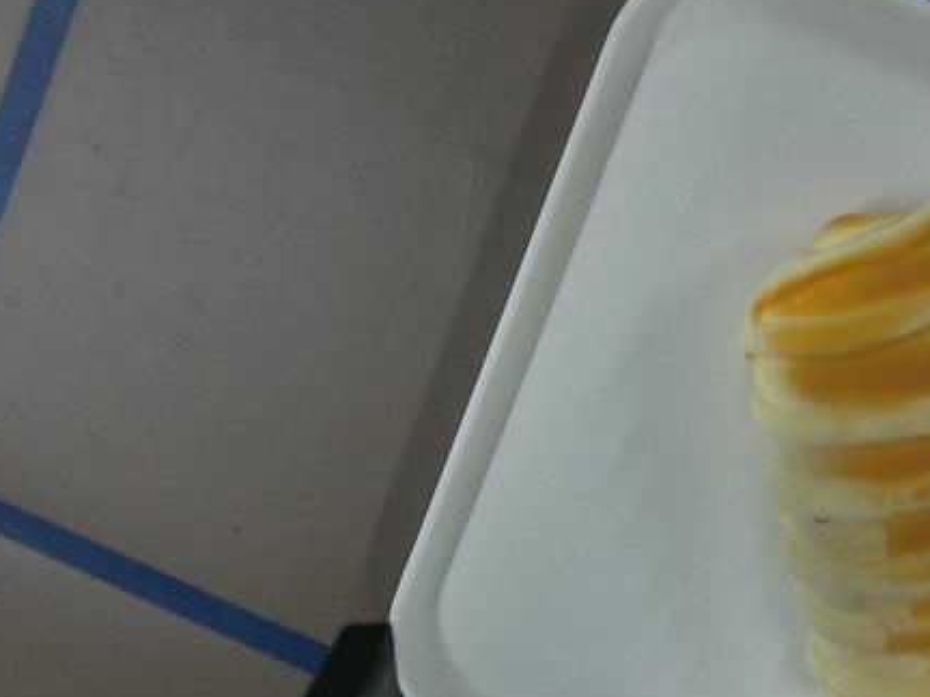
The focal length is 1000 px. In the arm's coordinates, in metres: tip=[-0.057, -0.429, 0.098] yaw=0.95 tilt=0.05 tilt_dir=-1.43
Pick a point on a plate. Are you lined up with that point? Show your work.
Plate: at (599, 627)
Spot straight below the gripper: (671, 448)
Gap right in the image: about -0.021 m
Gap up in the image: about -0.050 m
Image right, in the arm's axes = (cos(yaw), sin(yaw)) = (cos(0.95), sin(0.95)) = (0.582, 0.813)
Image up, in the arm's axes = (-sin(yaw), cos(yaw)) = (-0.813, 0.582)
Move = gap right * image right + gap up * image up = -0.021 * (0.582, 0.813) + (-0.050) * (-0.813, 0.582) = (0.028, -0.046) m
New position = tip + move = (-0.057, -0.429) + (0.028, -0.046) = (-0.029, -0.475) m
Distance to move = sqrt(0.028^2 + (-0.046)^2) = 0.054 m
Lined up (within 0.02 m)? 0.054 >= 0.02, so no
